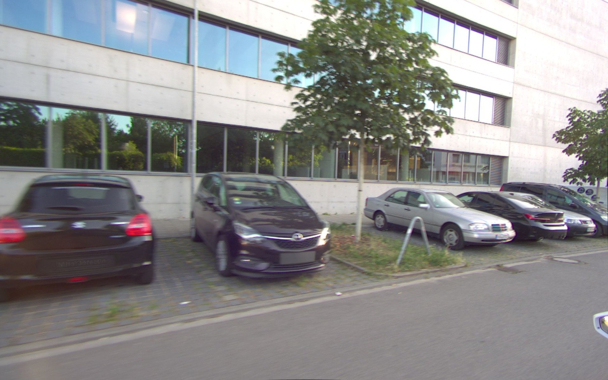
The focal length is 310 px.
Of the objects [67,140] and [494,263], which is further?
[67,140]

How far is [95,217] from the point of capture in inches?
150

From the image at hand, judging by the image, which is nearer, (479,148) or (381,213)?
(381,213)

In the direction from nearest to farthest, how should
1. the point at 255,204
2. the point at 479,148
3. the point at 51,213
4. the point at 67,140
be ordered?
the point at 51,213
the point at 255,204
the point at 479,148
the point at 67,140

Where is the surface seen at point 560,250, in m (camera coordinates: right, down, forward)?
(6.79, 1.50, 8.31)

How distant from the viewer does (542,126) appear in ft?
68.9

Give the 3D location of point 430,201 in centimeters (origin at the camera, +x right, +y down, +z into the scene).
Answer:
(336, 25, 844)

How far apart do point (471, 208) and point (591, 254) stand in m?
3.16

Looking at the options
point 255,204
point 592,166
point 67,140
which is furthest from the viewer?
point 67,140

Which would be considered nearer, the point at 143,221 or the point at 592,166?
the point at 143,221

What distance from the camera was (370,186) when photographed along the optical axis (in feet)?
48.0

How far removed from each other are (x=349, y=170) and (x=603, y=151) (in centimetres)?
3102

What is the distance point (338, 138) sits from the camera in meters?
7.36

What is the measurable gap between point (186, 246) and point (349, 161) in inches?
1479

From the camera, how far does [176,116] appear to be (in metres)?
10.2

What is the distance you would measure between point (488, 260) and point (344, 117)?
4325mm

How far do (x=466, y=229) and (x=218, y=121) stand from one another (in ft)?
27.4

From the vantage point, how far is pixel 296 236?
462 cm

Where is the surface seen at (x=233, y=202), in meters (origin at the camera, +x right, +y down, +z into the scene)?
(-1.24, 0.17, 5.33)

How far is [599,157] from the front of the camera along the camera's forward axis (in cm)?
1223

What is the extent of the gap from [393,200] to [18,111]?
619 inches

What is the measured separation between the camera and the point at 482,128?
18323 mm

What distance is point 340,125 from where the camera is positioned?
6.38 meters
